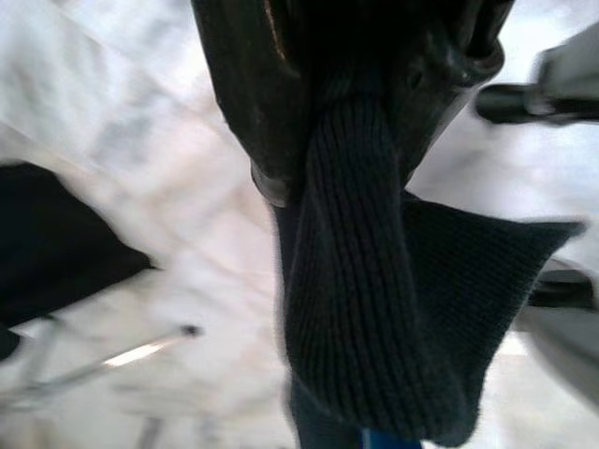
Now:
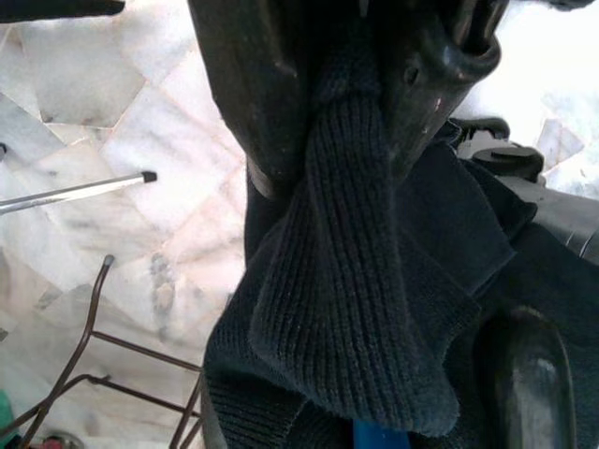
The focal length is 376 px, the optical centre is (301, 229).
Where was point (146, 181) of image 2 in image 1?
[189, 335]
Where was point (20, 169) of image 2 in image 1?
[72, 340]
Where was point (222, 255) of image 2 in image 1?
[268, 400]
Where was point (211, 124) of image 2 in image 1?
[244, 275]
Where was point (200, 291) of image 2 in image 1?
[250, 442]
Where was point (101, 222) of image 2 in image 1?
[147, 381]
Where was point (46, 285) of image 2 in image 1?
out of view
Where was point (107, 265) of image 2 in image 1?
[153, 426]
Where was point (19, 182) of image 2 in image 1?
[71, 353]
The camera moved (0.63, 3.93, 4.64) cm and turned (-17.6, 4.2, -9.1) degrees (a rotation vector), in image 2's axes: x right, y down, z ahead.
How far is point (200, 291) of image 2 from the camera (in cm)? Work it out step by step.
In image 1: (250, 442)
Lens distortion: small
Without the rotation = (250, 442) rotated by (17.6, -4.2, 9.1) degrees = (207, 299)
Disparity in y = 299 - 291 = 8 px, too small to triangulate
Estimated depth: about 107.1 cm
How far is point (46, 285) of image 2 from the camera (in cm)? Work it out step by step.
In image 1: out of view, so can't triangulate
Estimated depth: about 116.5 cm
